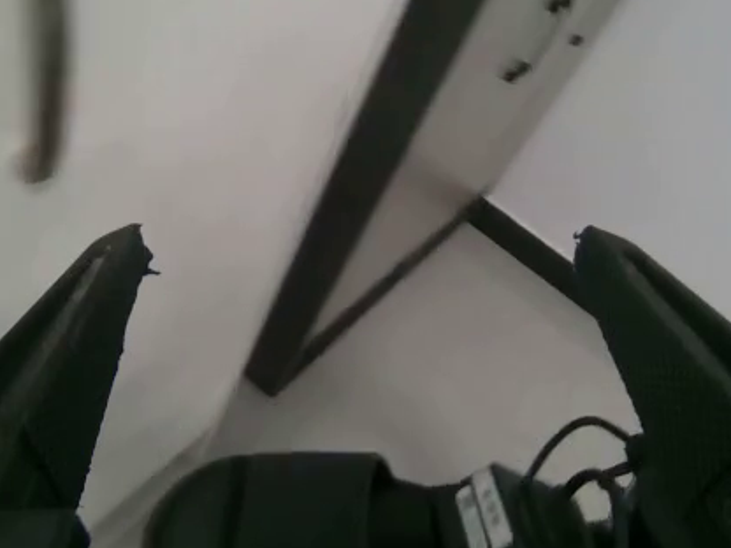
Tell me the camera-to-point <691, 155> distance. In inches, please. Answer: 43.0 in.
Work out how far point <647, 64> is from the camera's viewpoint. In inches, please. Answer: 39.9 in.
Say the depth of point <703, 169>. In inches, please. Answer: 43.3 in.
